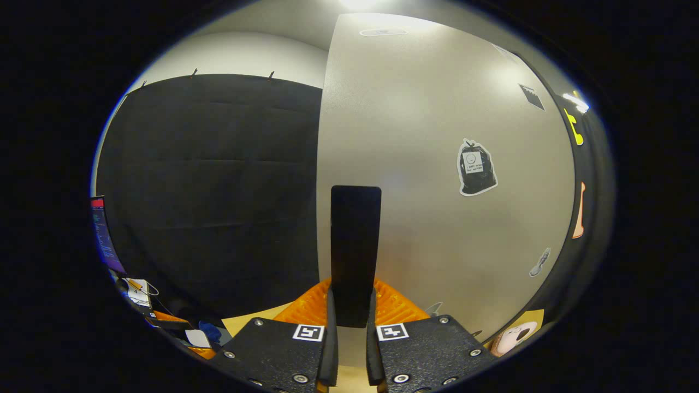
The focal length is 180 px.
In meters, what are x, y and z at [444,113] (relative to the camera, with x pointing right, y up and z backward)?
(0.085, 0.089, -0.122)

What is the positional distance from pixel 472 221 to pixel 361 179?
0.336 feet

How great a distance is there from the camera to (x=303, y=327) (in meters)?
0.061

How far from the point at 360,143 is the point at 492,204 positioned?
13.0 centimetres

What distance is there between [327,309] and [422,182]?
126 mm

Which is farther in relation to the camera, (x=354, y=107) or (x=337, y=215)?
(x=354, y=107)

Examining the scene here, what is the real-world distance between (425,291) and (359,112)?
0.198 metres

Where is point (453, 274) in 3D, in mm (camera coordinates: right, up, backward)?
(89, -72, -119)

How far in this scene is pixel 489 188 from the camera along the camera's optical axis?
115mm

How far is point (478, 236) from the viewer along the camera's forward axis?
4.46 inches

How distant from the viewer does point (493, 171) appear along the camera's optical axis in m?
0.112

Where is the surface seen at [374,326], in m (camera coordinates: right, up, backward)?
(0.012, -0.074, -0.068)

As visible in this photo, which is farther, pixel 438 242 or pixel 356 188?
pixel 438 242

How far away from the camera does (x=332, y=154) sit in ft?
0.502

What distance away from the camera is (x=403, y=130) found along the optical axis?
13.6cm

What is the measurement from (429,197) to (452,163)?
39 mm

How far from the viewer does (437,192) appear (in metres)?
0.128

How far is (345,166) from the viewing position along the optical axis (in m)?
0.150

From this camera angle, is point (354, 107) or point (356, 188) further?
point (354, 107)

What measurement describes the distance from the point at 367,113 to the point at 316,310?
7.15 inches

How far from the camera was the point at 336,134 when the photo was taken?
15.2cm
